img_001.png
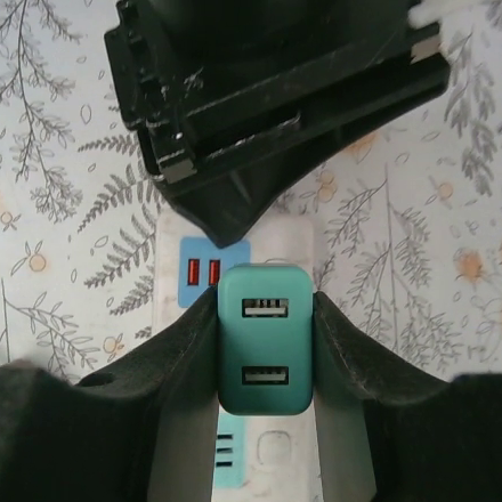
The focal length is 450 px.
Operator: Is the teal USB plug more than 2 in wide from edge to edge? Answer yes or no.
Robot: No
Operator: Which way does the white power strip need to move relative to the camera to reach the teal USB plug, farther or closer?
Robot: Closer
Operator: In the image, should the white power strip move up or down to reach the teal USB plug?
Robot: Up
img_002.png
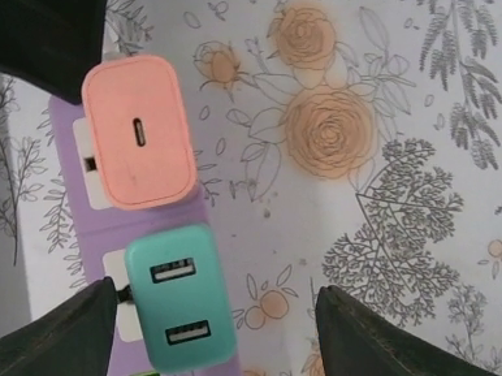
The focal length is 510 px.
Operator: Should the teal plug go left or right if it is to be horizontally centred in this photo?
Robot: Right
